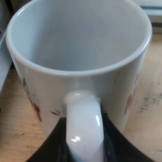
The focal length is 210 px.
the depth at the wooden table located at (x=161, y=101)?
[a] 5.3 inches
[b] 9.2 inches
b

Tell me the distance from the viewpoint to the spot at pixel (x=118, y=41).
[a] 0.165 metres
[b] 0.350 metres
a

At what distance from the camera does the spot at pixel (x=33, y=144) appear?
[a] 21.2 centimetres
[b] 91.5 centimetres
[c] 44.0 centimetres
a

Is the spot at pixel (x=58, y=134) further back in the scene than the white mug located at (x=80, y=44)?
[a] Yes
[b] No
b

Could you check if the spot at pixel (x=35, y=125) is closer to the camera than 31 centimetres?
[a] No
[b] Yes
b

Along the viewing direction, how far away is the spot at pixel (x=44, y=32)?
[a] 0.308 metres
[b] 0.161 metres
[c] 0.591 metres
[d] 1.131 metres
b

